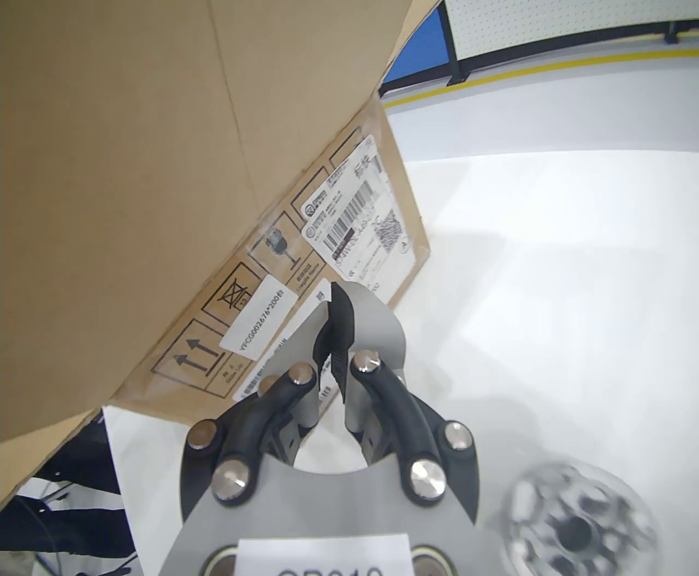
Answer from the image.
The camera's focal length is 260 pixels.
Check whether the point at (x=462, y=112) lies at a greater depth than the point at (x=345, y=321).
Yes.
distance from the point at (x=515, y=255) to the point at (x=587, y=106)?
Approx. 158.2cm.
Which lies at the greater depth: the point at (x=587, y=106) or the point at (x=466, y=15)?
The point at (x=466, y=15).
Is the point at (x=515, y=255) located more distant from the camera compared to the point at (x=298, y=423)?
Yes.
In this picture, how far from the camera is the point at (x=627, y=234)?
Approx. 19.5cm.
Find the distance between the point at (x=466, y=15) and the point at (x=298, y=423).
Approx. 242.1cm.
